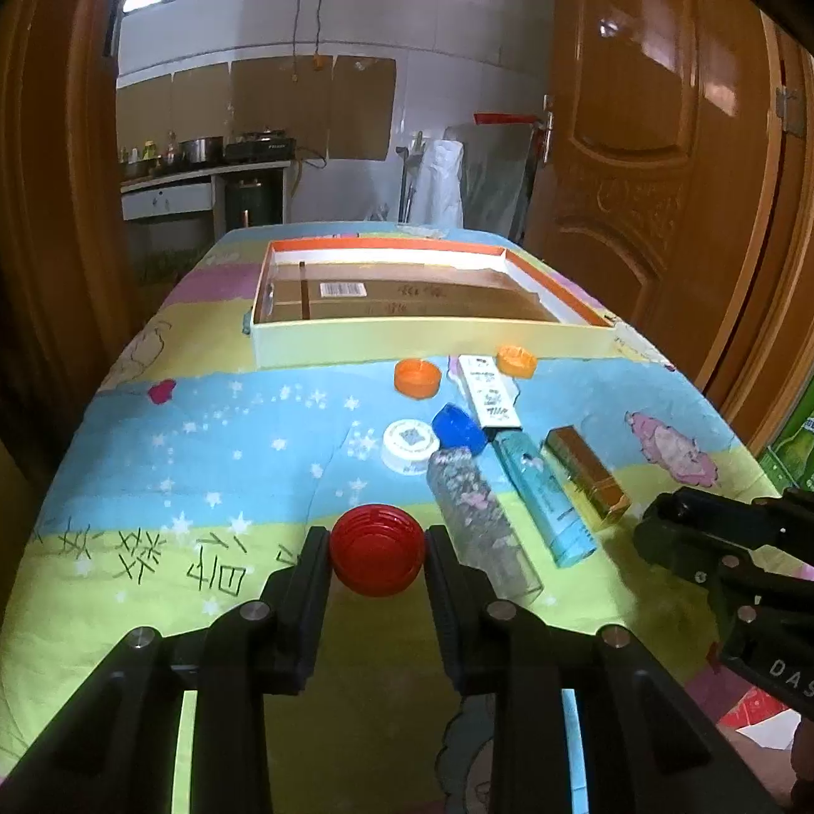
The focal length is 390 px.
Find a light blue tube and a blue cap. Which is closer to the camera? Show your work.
Light blue tube: pixel (541, 494), depth ~ 17.2 cm
Blue cap: pixel (458, 427), depth ~ 19.4 cm
Depths: 17.2 < 19.4
Closer: light blue tube
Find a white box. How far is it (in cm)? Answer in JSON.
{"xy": [488, 391], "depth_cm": 23.2}
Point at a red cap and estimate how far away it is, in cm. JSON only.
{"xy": [377, 550], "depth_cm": 11.0}
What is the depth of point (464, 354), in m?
0.27
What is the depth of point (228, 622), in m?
0.07
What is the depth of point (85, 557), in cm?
13.1
